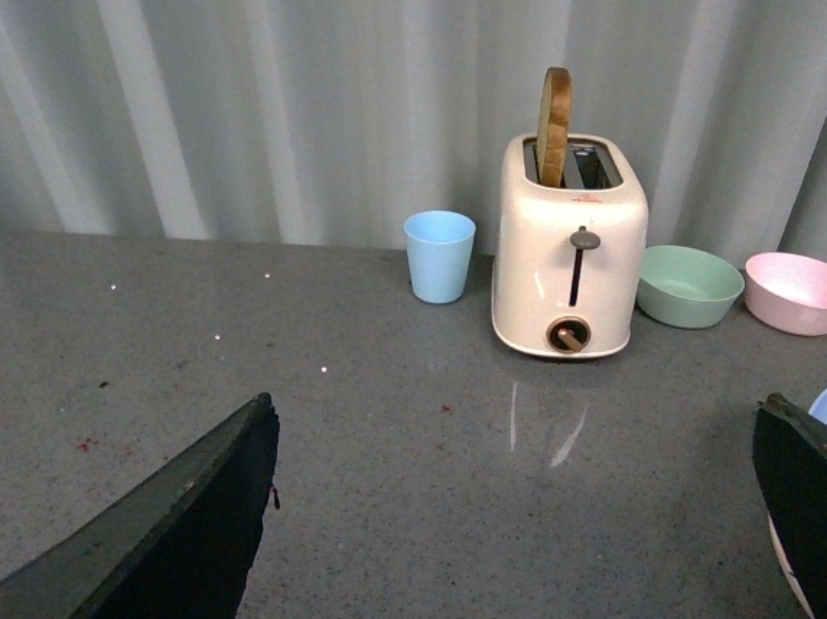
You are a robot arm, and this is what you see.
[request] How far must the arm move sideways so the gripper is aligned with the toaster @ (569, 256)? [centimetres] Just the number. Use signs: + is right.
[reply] 8
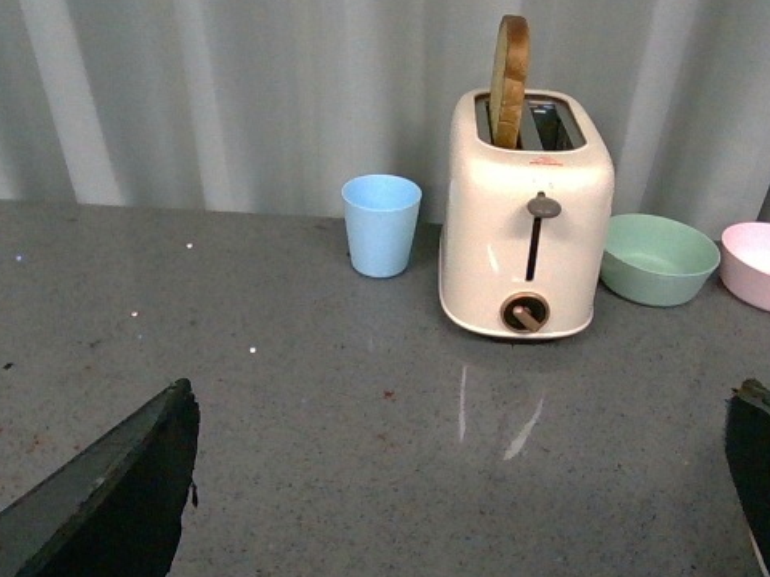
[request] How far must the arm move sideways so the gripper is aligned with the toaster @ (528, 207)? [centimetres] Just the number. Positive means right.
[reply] 8
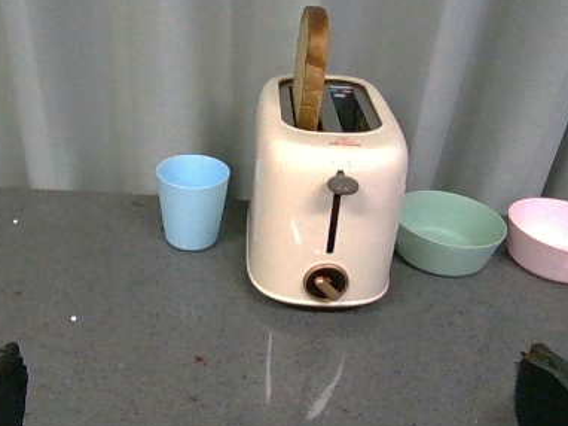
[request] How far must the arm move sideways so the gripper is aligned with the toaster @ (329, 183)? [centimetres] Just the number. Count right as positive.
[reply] 8
